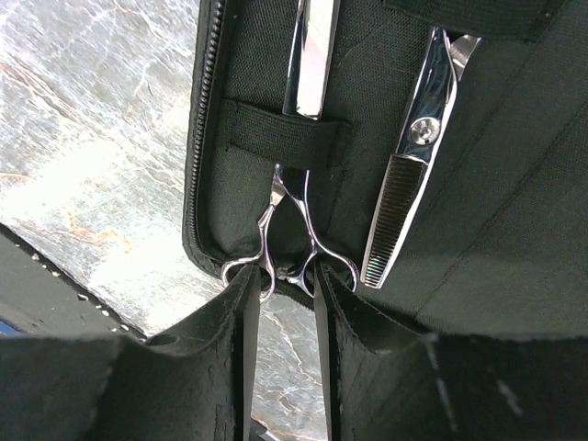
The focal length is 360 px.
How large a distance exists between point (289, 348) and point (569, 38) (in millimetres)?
177

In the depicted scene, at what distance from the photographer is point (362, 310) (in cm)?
9.5

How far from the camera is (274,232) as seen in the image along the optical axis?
14.1cm

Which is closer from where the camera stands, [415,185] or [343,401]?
[343,401]

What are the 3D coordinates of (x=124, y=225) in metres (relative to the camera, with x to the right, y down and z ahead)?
(-0.068, 0.002, 0.146)

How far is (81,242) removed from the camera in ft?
0.503

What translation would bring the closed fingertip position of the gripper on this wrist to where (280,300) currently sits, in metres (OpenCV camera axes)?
(-0.004, 0.018, 0.025)

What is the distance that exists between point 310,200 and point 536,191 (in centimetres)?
7.5

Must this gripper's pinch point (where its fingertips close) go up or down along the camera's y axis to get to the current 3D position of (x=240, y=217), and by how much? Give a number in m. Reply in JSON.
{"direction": "up", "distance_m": 0.022}

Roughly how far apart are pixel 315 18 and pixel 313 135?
3.1 centimetres

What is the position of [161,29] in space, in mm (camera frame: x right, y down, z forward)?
(-36, -53, 98)

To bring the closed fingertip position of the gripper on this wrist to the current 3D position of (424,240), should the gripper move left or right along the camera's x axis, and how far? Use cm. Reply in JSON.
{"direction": "right", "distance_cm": 5.3}

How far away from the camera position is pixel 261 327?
0.189 m

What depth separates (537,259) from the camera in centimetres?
13.8

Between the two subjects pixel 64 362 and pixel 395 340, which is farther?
pixel 395 340

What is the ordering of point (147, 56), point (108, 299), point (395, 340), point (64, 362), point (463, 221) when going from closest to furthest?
point (64, 362) → point (395, 340) → point (147, 56) → point (463, 221) → point (108, 299)

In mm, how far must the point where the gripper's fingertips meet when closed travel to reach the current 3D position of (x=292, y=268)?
4

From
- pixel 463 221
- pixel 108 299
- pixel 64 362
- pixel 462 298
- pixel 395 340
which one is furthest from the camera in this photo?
pixel 108 299

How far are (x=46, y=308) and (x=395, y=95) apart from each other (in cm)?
19.4

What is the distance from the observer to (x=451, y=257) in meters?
0.143

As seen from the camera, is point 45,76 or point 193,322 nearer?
point 193,322

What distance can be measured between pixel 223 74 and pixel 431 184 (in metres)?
0.076

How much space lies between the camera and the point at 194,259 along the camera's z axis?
15.6cm

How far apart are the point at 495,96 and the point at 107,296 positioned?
0.600 ft

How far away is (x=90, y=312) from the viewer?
0.606 ft

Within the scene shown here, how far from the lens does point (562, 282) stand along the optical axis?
14.3cm

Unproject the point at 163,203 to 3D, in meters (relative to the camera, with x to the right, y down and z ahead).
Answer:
(-0.050, -0.007, 0.138)
